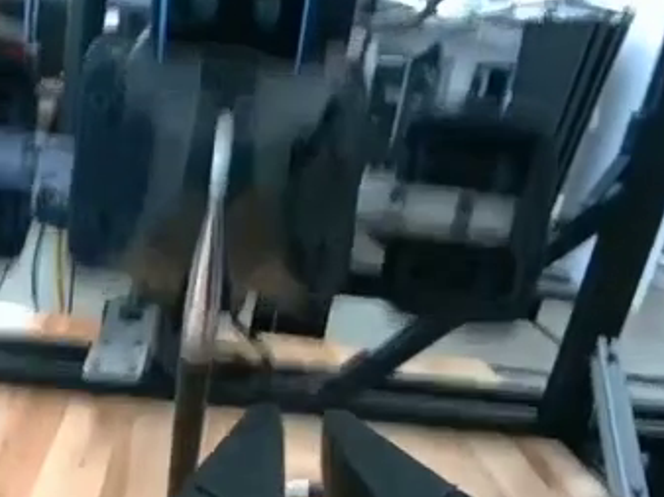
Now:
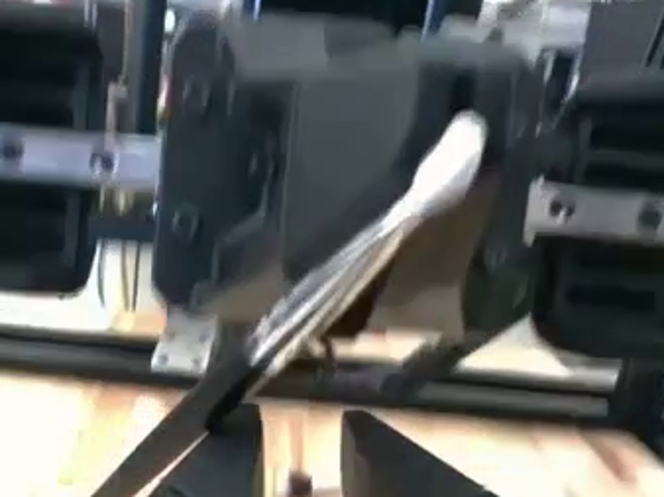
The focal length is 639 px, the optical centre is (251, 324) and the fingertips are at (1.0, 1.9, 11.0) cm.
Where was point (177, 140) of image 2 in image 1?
[86, 147]
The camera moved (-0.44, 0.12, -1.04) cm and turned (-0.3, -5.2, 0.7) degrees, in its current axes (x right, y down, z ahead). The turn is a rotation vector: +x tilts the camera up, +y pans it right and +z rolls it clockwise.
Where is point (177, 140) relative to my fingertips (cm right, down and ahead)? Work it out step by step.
In image 1: (86, 147)
Lens distortion: small
With the camera's turn undone = (86, 147) rotated by (0.3, 5.2, -0.7) degrees = (144, 148)
Disparity in x = 144 - 177 = -33 px
Pixels from centre = 144 - 251 = -107 px
Depth = (focal length × move right - pixels from centre × move ahead) / disparity = (639 × (-0.44) - (-107) × (-1.04)) / (-33) = (-281.16 - 111.28) / (-33) = -392.44 / (-33) = 11.9 cm
Right of the camera = (x - centre x) × depth / focal length = (177 - 251) × 11.9 / 639 = -1.4 cm
Down from the camera = (y - centre y) × depth / focal length = (140 - 324) × 11.9 / 639 = -3.4 cm
From the fingertips = (right, down, depth) - fingertips = (-1.4, -3.4, 11.9) - (1.0, 1.9, 11.0) = (-2.4, -5.3, 0.9) cm
Between the fingers? no
